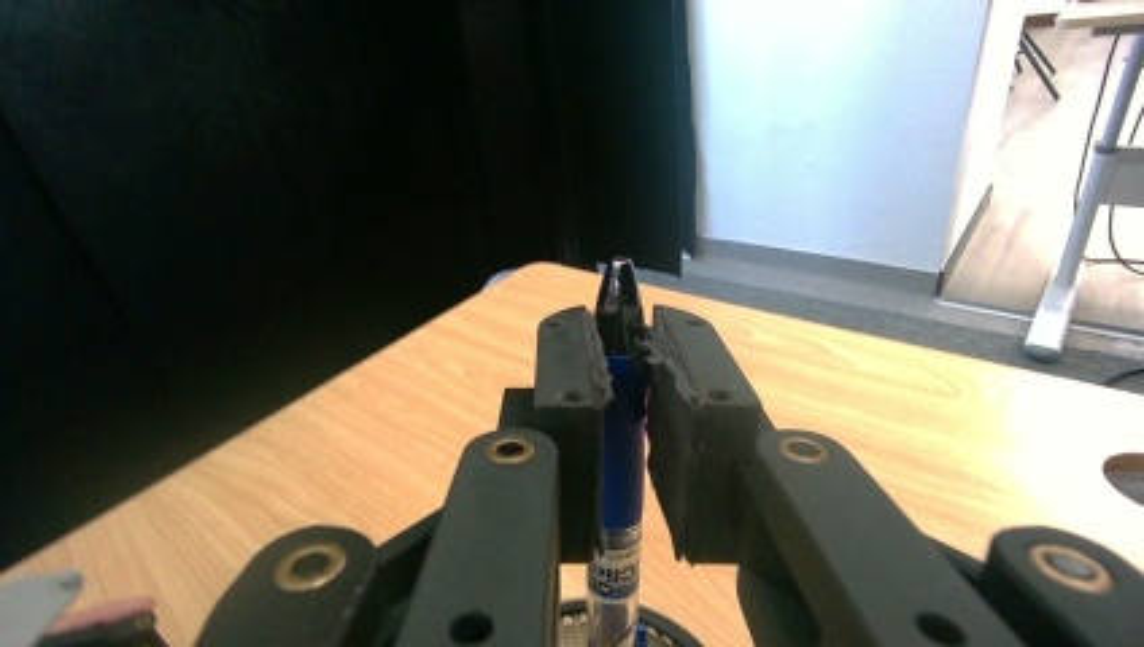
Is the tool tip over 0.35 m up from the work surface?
Nope

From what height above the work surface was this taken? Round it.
0.27 m

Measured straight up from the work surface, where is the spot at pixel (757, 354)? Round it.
0.00 m

